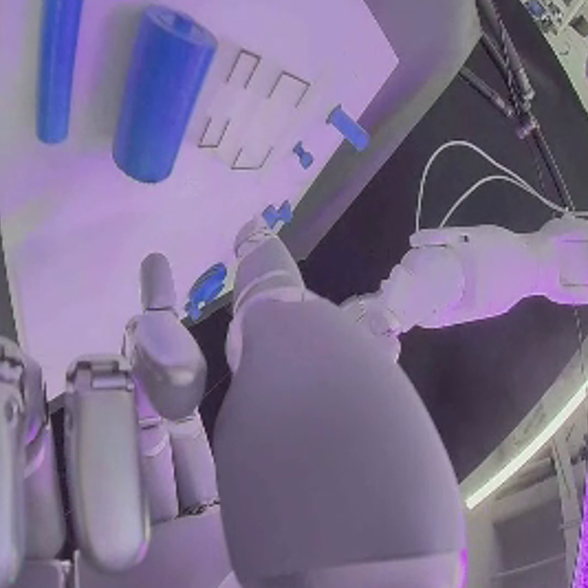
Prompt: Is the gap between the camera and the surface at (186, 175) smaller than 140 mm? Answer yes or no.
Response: No.

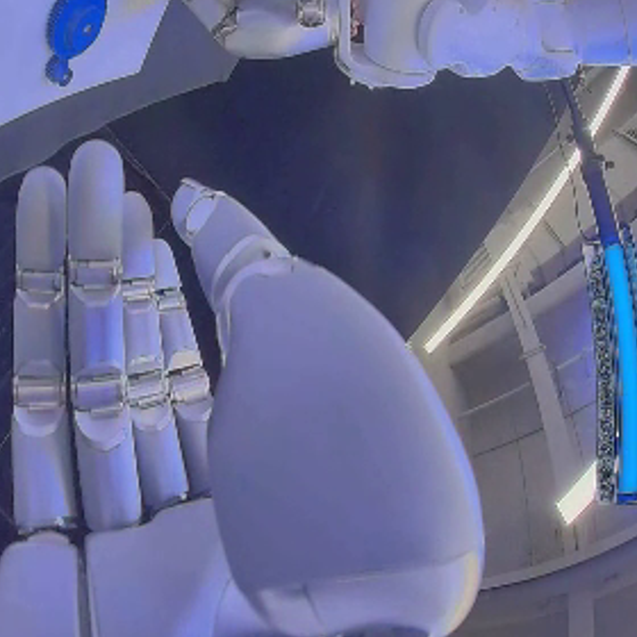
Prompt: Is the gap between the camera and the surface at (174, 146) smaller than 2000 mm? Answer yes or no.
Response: Yes.

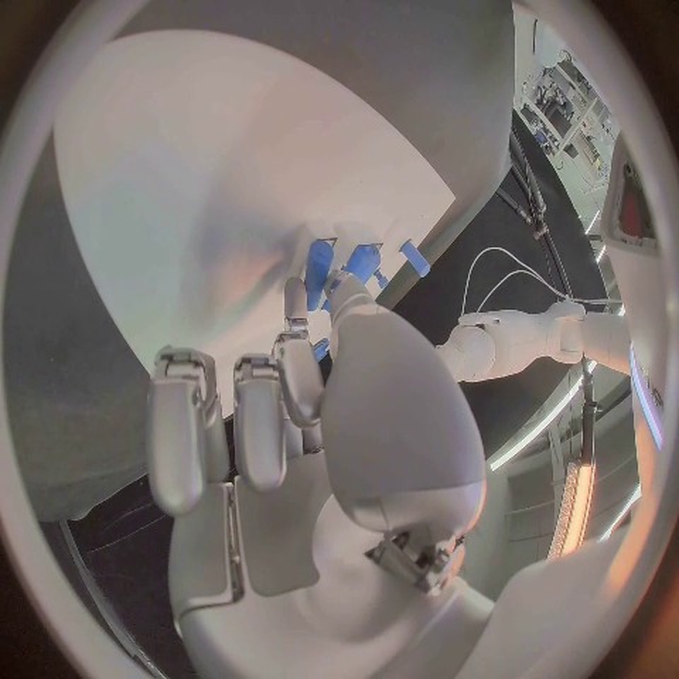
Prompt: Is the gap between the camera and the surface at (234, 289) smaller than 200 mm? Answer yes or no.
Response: Yes.

